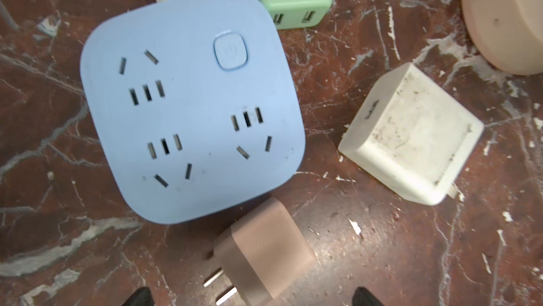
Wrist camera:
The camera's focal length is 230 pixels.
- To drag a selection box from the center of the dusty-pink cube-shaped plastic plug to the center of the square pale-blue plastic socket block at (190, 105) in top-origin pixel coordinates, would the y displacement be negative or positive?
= negative
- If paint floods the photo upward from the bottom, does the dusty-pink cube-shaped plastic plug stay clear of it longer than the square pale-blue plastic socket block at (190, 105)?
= no
